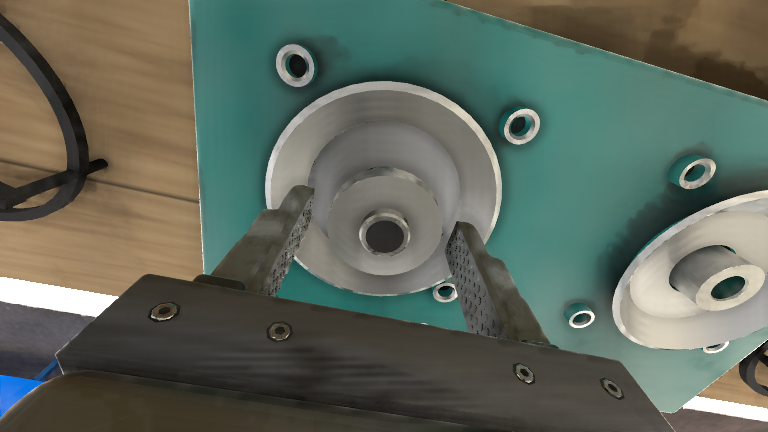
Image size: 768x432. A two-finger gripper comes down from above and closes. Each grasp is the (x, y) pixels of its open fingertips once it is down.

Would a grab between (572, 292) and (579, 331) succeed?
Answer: Yes

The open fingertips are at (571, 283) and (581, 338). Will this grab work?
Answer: Yes

